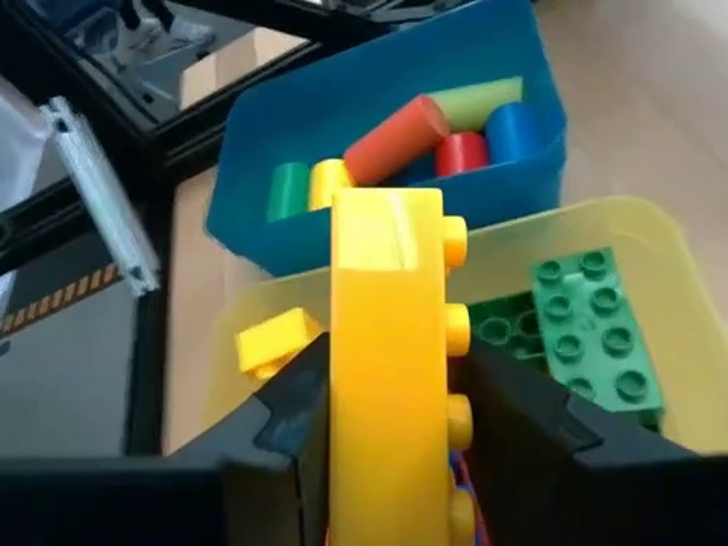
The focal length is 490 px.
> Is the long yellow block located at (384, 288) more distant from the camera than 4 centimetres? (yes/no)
Yes
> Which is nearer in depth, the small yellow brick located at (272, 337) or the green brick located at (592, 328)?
That's the green brick.
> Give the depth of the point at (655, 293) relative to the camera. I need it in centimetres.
22.1 centimetres from the camera.
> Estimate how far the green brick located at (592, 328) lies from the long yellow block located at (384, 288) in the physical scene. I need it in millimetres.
My estimate is 125 millimetres.
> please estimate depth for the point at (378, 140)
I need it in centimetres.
28.2 centimetres from the camera.
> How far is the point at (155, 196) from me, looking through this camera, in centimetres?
Depth: 39.7 centimetres.
